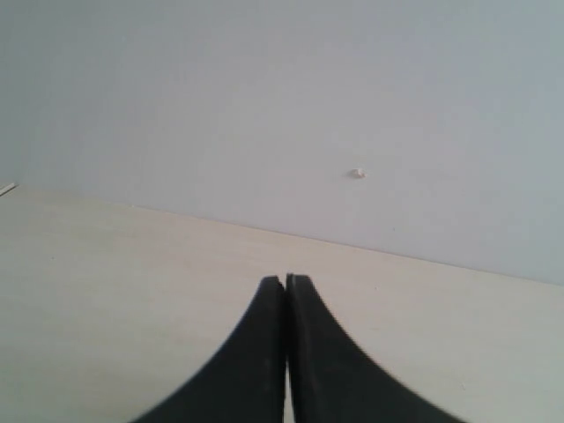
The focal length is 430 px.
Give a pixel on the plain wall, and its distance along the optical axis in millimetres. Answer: x=264, y=87, 600 millimeters
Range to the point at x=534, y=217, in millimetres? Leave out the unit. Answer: 669
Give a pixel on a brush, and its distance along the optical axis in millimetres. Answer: no brush visible
